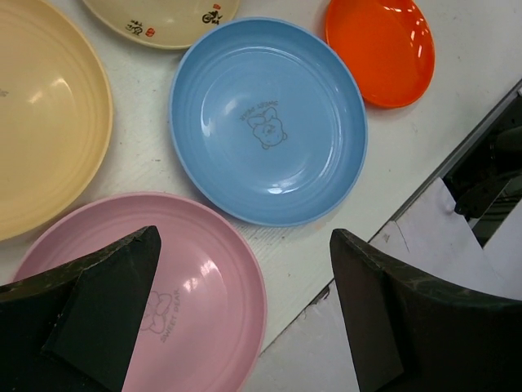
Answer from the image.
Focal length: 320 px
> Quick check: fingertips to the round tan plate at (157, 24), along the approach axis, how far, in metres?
0.227
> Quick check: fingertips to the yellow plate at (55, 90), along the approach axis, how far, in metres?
0.150
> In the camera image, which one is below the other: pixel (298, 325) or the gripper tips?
Pixel (298, 325)
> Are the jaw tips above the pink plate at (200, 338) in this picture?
Yes
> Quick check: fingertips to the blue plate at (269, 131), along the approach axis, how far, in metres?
0.174
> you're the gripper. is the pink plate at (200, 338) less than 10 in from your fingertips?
Yes
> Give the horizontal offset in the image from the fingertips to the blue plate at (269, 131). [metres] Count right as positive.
+0.019
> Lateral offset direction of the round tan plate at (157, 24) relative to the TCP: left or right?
left
